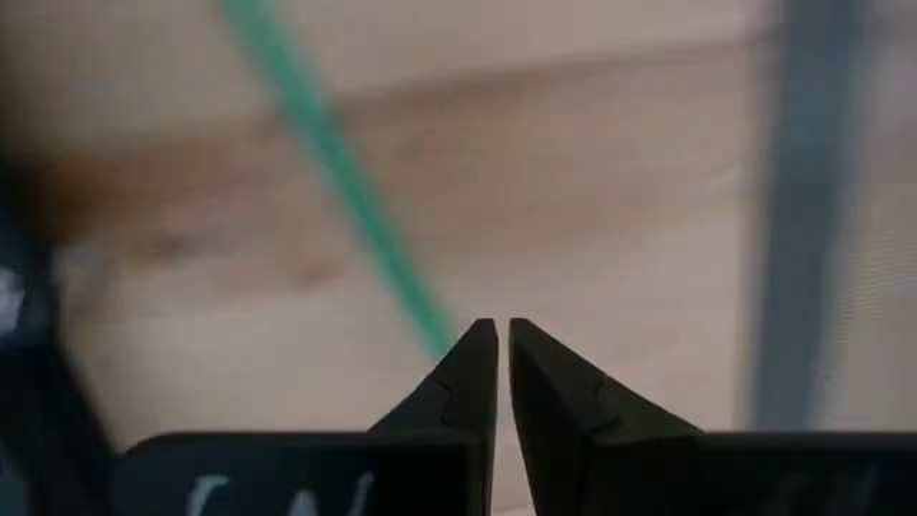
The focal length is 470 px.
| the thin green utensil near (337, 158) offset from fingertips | left by 4.2 centimetres; up by 4.0 centimetres; forward by 2.2 centimetres |
